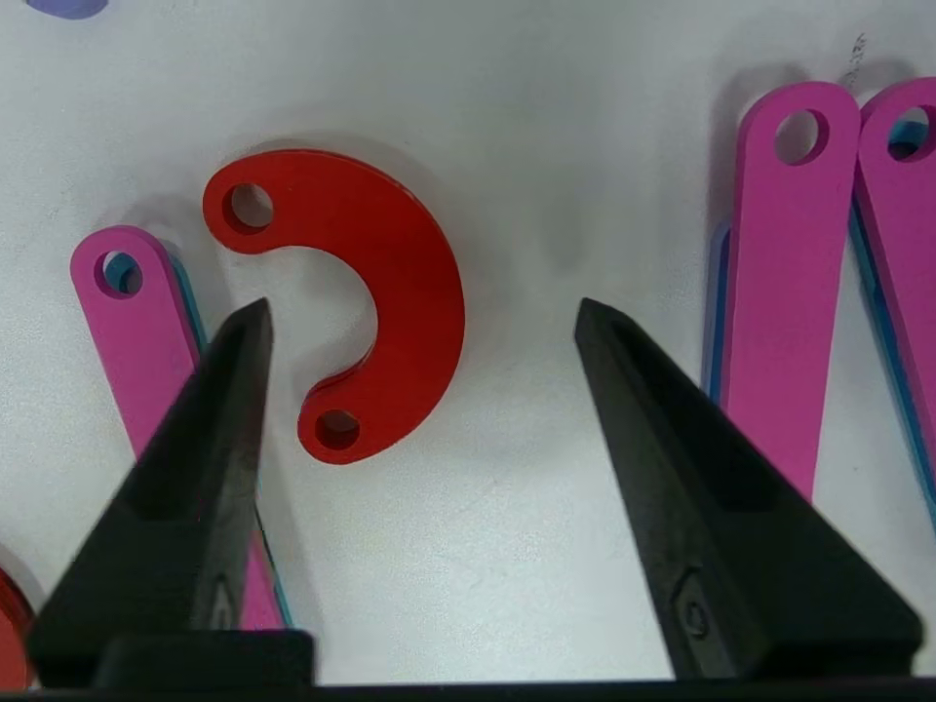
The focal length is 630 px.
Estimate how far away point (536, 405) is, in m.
0.14
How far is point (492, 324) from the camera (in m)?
0.14
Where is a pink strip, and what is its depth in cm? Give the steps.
Pixel: (792, 196)
Endpoints: (728, 280), (836, 293)
Size in pixels = √((836 − 728)² + (293 − 280)²) = 109 px
Real size ≈ 2.1 cm
Depth = focal length × real size ÷ size in pixels = 630 × 2.1 ÷ 109 = 12.1 cm
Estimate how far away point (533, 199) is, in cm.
12.8
